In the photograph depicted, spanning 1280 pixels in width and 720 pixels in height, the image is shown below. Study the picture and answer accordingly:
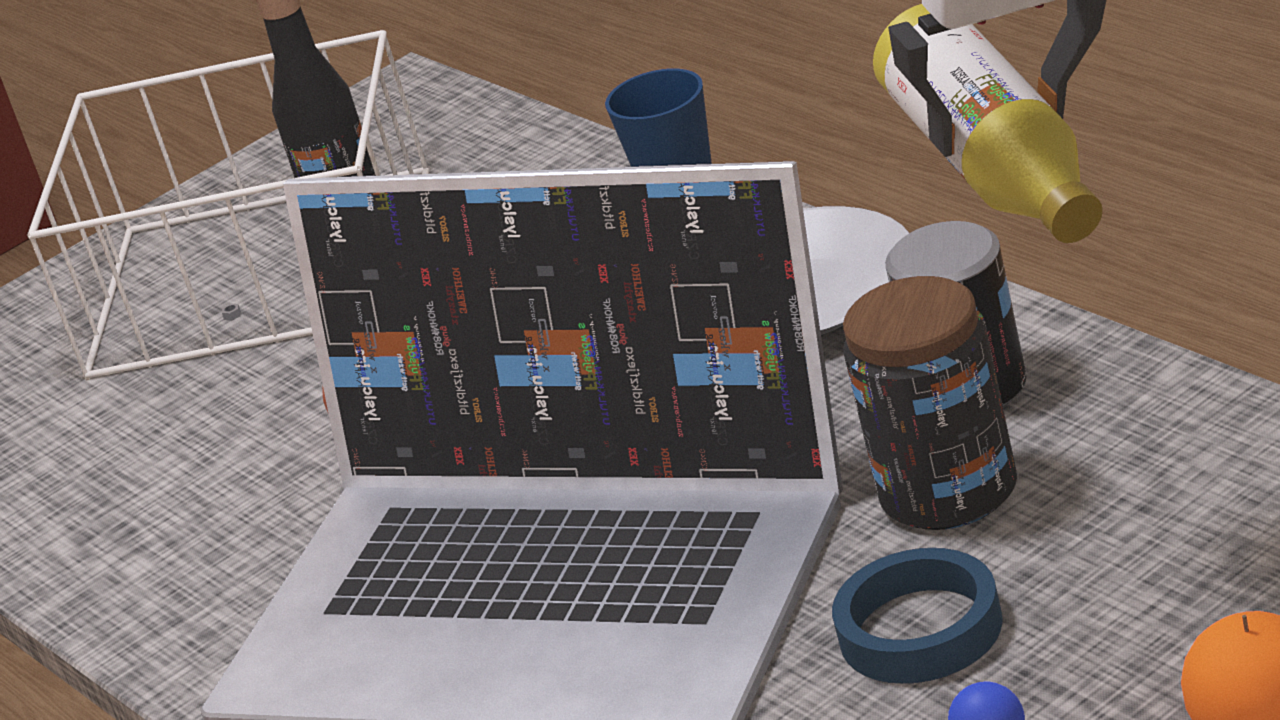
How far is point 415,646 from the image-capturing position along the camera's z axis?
6.469ft

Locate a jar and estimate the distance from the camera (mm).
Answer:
(929, 402), 1906 mm

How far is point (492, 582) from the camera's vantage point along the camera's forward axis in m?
2.008

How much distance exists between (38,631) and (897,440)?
597 millimetres

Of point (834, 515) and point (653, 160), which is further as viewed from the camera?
point (653, 160)

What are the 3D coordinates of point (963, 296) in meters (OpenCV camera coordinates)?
(0.196, -0.038, 1.922)

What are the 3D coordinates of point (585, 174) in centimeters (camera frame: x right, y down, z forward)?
(-3.4, -11.6, 198.7)

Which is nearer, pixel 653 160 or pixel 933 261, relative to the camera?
pixel 933 261

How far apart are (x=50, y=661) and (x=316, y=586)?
0.641 feet

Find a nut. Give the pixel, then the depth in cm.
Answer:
(231, 311), 239.5 cm

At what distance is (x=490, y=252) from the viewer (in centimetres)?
203.3

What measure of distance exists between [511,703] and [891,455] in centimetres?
27.6

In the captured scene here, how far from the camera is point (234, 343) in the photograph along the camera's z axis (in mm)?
2355

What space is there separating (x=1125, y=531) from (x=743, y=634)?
0.240 meters

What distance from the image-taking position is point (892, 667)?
6.048ft

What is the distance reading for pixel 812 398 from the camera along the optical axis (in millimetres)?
1986

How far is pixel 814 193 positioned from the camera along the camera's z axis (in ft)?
12.466

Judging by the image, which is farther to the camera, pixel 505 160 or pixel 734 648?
pixel 505 160

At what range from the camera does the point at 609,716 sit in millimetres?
1868
